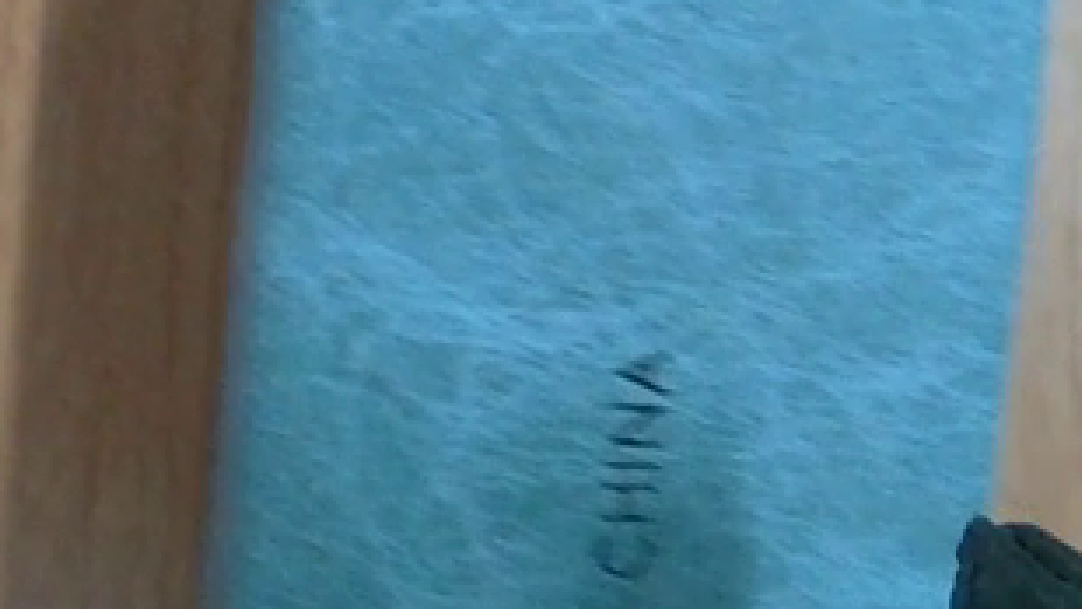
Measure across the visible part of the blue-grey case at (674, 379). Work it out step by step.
Actual span ≈ 6.4 cm
Edges: (234, 337), (997, 411)
Span in pixels = √((997 − 234)² + (411 − 337)²) = 767 px
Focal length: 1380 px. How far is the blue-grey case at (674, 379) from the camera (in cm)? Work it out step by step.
Depth = focal length × actual span ÷ span in pixels = 1380 × 6.4 ÷ 767 = 11.5 cm
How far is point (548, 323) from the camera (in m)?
0.11
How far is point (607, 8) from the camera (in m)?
0.10
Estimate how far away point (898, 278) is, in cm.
11.1
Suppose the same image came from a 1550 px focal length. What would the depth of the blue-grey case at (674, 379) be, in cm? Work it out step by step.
Depth = focal length × actual span ÷ span in pixels = 1550 × 6.4 ÷ 767 = 12.9 cm
